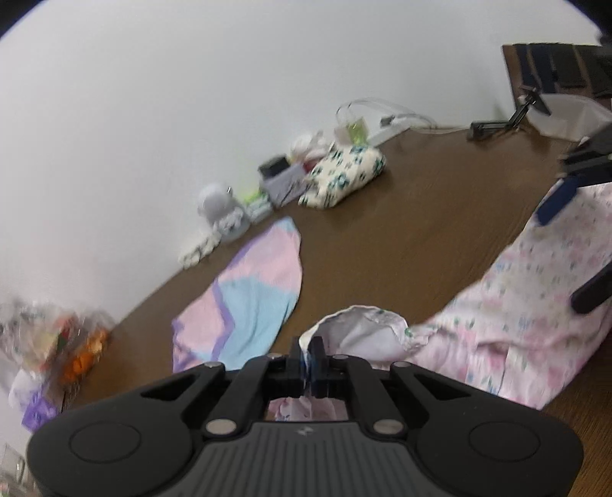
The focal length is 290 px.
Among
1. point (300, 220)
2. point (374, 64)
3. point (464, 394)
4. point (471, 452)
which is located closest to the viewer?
point (471, 452)

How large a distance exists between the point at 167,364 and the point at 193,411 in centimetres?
36.7

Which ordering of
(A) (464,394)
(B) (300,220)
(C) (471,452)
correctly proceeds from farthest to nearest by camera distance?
1. (B) (300,220)
2. (A) (464,394)
3. (C) (471,452)

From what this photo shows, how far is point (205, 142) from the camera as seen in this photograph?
576 millimetres

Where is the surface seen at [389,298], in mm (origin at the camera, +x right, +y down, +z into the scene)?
(84, 22, 277)

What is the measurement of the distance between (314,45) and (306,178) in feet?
1.32

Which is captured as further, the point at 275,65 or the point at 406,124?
the point at 406,124

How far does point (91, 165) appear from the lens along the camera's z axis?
1.576 ft

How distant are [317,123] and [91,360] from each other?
31.80 inches

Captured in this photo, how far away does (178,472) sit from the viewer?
0.133ft

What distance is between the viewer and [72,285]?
55.6 centimetres

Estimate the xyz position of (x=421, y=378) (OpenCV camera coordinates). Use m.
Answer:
(0.040, 0.036, 0.088)

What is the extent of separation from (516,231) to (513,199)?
7.1 cm

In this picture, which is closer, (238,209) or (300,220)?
(300,220)

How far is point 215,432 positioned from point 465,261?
28.0cm

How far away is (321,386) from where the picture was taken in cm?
10.3

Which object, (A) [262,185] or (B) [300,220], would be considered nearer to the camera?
(B) [300,220]

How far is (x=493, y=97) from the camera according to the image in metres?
0.82

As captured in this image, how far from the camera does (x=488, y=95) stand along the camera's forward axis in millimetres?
802

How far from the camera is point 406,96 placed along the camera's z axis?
698mm

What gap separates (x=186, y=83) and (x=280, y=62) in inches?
9.19

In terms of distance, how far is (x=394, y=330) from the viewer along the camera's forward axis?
0.489ft

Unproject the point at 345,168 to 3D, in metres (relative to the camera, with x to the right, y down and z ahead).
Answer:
(0.069, -0.190, 0.478)
